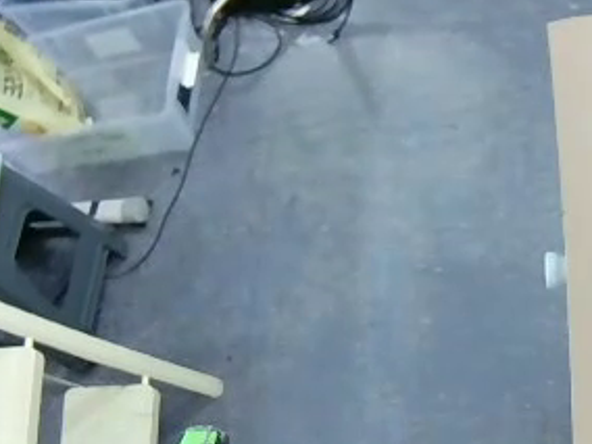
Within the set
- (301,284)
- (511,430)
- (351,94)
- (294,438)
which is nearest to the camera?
(511,430)

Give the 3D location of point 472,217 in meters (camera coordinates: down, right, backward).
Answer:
(-0.009, 0.361, -1.524)

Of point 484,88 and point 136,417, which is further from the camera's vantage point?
point 484,88

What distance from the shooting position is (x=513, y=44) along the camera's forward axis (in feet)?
5.461

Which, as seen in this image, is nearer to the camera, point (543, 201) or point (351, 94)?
point (543, 201)

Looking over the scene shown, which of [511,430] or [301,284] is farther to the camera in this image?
[301,284]

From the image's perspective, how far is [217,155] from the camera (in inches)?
71.63

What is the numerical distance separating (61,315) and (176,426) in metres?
0.342

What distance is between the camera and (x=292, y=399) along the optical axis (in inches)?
58.76

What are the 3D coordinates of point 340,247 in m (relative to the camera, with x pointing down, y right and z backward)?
(0.053, 0.094, -1.596)

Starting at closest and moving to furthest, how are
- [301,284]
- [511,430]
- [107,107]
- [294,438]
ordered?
[511,430] → [294,438] → [301,284] → [107,107]

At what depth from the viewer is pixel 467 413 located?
1.359m

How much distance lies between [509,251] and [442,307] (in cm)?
17.6

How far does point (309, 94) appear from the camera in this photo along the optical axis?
179.5cm

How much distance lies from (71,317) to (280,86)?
0.741 meters

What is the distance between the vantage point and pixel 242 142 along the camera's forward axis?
5.923 feet

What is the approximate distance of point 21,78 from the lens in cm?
175.8

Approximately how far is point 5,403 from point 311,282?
0.677 m

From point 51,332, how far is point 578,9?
4.423 feet

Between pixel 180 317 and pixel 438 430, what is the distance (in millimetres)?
629

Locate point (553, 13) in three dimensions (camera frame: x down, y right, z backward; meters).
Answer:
(-0.498, 0.598, -1.667)

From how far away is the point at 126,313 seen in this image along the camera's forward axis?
172.2 centimetres

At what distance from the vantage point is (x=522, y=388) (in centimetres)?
134.5
